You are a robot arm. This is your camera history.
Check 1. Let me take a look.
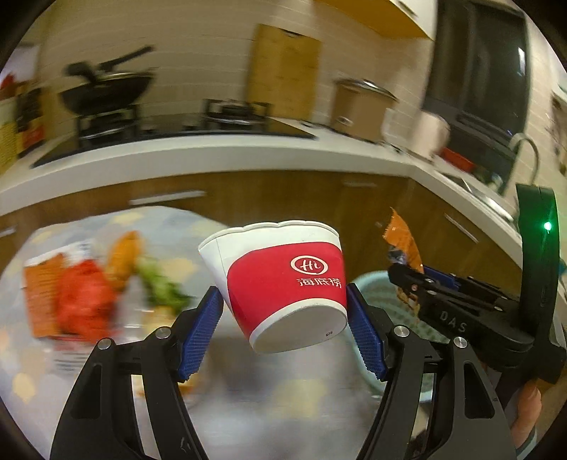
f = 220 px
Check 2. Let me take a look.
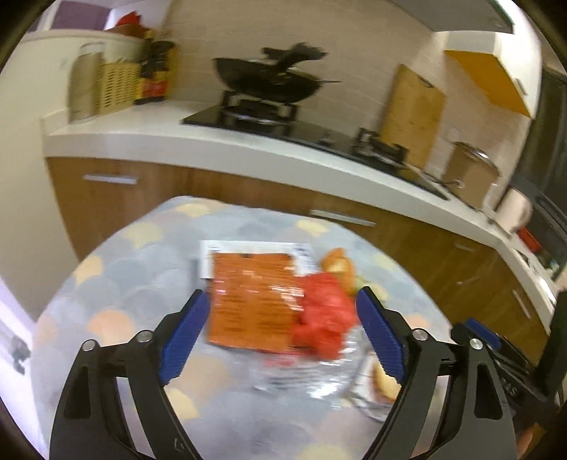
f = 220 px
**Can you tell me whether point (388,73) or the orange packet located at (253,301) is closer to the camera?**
orange packet located at (253,301)

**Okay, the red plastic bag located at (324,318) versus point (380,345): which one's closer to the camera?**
point (380,345)

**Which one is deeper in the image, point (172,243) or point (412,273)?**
point (412,273)

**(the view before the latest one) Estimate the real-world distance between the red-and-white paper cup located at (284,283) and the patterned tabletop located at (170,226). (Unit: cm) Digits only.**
28.0

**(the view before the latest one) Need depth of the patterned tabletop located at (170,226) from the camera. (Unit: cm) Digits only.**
30.8

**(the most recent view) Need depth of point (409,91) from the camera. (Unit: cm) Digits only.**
69.5

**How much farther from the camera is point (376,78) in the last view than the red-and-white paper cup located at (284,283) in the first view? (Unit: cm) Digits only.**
59.8

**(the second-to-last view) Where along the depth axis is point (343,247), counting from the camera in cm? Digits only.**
75.6

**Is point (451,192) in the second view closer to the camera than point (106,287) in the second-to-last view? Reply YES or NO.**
NO

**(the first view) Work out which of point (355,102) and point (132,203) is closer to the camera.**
point (132,203)

